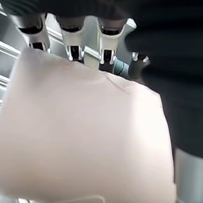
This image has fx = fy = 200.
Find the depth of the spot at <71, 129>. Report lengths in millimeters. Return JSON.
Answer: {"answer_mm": 107}
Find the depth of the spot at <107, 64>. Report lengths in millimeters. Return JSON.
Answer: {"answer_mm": 171}
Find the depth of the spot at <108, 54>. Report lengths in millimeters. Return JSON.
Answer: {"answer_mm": 156}
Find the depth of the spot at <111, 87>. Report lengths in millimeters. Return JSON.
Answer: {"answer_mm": 124}
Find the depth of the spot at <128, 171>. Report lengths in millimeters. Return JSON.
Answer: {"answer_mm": 107}
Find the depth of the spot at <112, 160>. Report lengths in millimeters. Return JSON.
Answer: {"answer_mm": 107}
